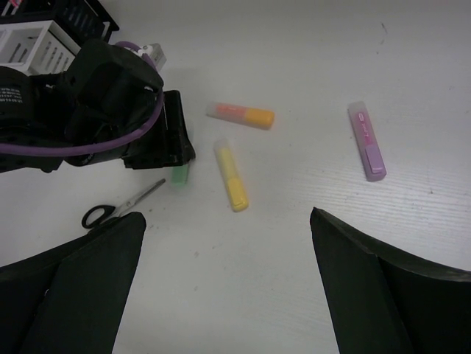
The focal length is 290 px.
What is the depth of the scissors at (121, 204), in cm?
50.3
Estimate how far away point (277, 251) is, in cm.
39.1
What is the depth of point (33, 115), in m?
0.23
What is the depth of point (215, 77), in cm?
51.9
